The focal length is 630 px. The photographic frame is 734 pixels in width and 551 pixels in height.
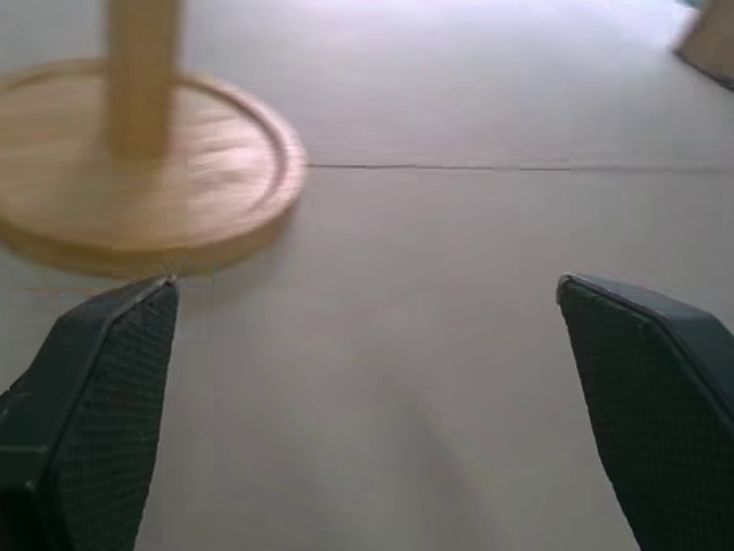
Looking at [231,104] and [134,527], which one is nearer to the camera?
[134,527]

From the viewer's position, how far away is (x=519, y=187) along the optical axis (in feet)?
1.020

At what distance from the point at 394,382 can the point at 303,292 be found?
0.046 metres

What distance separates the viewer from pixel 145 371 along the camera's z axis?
0.083 metres

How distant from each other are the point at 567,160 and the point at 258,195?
193mm

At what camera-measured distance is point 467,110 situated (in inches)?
14.29

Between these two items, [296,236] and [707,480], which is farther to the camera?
[296,236]

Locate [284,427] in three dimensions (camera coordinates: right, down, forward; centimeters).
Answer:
(-2.2, 4.1, 16.8)

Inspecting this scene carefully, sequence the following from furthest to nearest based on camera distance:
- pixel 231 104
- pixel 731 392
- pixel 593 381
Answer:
pixel 231 104
pixel 593 381
pixel 731 392

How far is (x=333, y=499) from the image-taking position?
0.155m

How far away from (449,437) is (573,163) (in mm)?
218

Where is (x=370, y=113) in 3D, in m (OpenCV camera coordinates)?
(0.001, -0.085, 0.328)

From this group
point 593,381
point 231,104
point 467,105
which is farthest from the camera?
point 467,105

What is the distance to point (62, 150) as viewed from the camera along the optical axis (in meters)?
0.215

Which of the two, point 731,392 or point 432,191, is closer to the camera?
point 731,392

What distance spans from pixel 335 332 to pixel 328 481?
0.183ft

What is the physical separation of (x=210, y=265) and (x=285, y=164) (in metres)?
0.061

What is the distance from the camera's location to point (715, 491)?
6.7 cm

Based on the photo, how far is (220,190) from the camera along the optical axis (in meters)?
0.226

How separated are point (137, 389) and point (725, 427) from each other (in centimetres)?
6.6

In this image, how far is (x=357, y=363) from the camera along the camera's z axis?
195 mm

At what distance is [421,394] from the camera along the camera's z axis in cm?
19.0

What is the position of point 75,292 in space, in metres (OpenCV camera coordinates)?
(-0.089, 0.005, 0.185)
